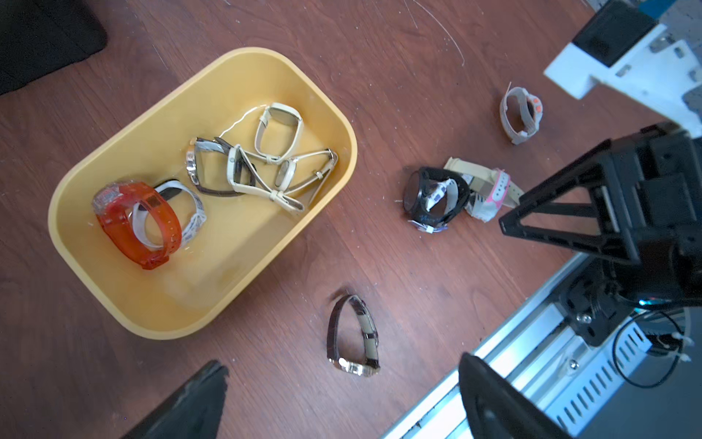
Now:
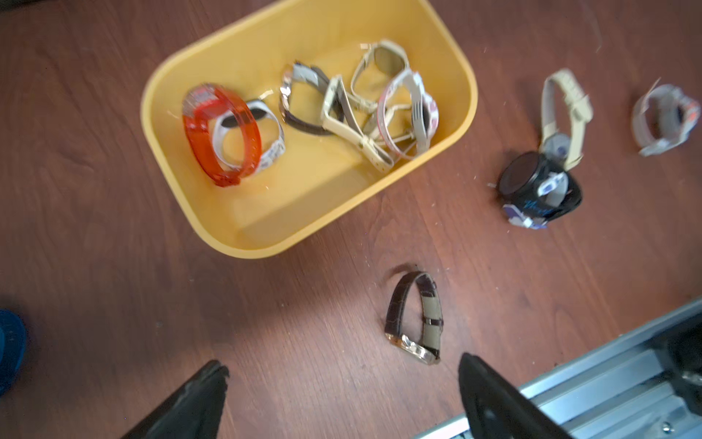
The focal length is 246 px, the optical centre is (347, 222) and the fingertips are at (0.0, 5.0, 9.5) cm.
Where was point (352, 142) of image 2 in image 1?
[264, 197]
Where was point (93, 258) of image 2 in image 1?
[32, 371]
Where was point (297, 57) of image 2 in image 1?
[198, 132]
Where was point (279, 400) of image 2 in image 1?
out of view
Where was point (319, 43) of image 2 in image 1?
[218, 113]
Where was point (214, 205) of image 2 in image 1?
[145, 290]
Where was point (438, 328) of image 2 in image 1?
[374, 340]
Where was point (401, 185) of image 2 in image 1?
[320, 221]
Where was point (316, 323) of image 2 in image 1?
[268, 368]
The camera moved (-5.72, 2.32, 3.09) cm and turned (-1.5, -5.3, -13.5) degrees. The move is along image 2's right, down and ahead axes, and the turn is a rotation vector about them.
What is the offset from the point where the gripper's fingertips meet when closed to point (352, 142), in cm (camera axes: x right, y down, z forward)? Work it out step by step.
In image 1: (264, 197)
Lens distortion: small
Corrected for the turn = (264, 197) rotated by (1.5, 5.3, 13.5) degrees = (297, 176)
Parallax in x = 297 - 352 = -55 px
Pixels from centre = 297 - 347 = -50 px
Depth = (focal length * move right - pixels from centre * move ahead) / parallax = (246 * (-5.72) - (-50) * 3.09) / (-55) = (-1407.12 - (-154.5)) / (-55) = -1252.62 / (-55) = 22.8 cm
Right of the camera ≈ 0.5 cm
Down from the camera ≈ -7.0 cm
From the fingertips = (right, down, depth) - fingertips = (0.5, -7.0, 22.8) - (0.0, 5.0, 9.5) = (0.5, -12.0, 13.3) cm
Between the fingers? no
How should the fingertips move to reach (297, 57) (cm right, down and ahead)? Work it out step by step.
In image 1: (198, 132)
Lens distortion: small
Corrected for the turn = (198, 132) rotated by (1.5, 5.3, 13.5) degrees = (250, 100)
Parallax in x = 250 - 297 = -47 px
Pixels from centre = 250 - 347 = -97 px
Depth = (focal length * move right - pixels from centre * move ahead) / parallax = (246 * (-5.72) - (-97) * 3.09) / (-47) = (-1407.12 - (-299.73)) / (-47) = -1107.39 / (-47) = 23.6 cm
Right of the camera ≈ -4.8 cm
Down from the camera ≈ -14.9 cm
From the fingertips = (right, down, depth) - fingertips = (-4.8, -14.9, 23.6) - (0.0, 5.0, 9.5) = (-4.8, -19.9, 14.1) cm
Between the fingers? no
